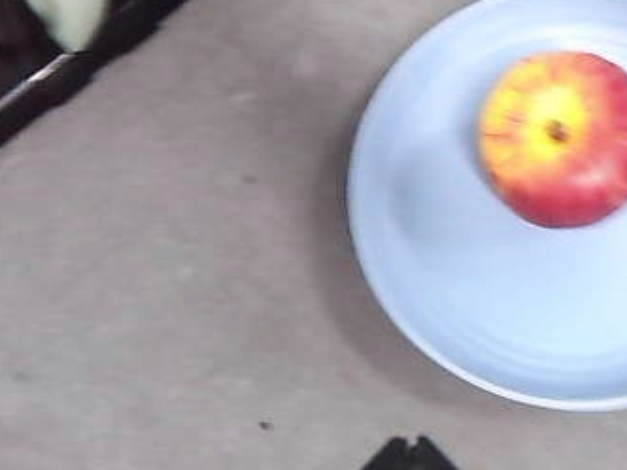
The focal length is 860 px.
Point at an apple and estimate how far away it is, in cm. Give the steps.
Location: (565, 125)
Edge pixels: (565, 51), (565, 225)
Apparent size = 225 - 51 = 174 px
Physical size ~ 7.2 cm
Depth = focal length * physical size / apparent size = 860 * 7.2 / 174 = 35.6 cm
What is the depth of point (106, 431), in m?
0.405
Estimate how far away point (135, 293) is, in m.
0.420
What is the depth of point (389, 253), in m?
0.396
